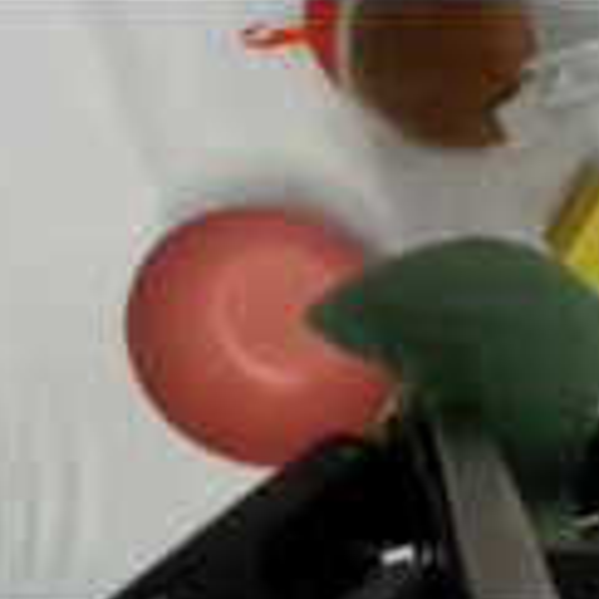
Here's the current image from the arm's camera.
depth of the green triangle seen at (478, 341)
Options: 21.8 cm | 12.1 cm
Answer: 12.1 cm
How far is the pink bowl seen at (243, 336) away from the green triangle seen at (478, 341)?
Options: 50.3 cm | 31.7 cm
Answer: 31.7 cm
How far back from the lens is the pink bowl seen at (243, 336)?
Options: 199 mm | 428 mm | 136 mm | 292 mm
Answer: 428 mm
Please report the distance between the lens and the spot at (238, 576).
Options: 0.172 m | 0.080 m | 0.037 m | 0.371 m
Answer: 0.080 m
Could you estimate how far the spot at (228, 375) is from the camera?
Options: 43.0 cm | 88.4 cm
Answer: 43.0 cm
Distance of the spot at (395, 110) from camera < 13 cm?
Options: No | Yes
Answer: No
